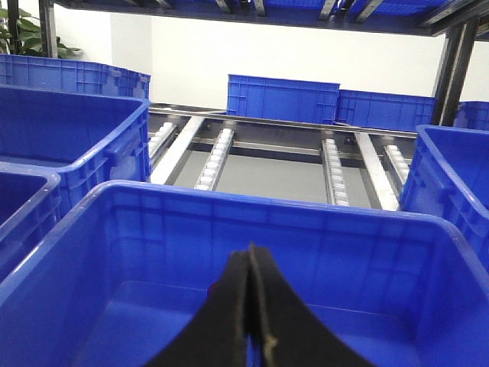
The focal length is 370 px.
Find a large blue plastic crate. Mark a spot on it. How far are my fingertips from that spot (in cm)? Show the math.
Where the fingertips would meet: pixel (249, 277), depth ≈ 11.7 cm
Large blue plastic crate: pixel (299, 101), depth ≈ 138.0 cm
Forward = object depth - fingertip depth = 138.0 - 11.7 = 126.3 cm
Right of the fingertips ≈ 19.3 cm
Down from the fingertips ≈ -30.5 cm
Total distance = sqrt(forward^2 + right^2 + down^2) = sqrt(126.3^2 + 19.3^2 + (-30.5)^2) = 131.4 cm
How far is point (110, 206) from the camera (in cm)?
46.6
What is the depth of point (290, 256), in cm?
47.6
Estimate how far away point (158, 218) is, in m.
0.475
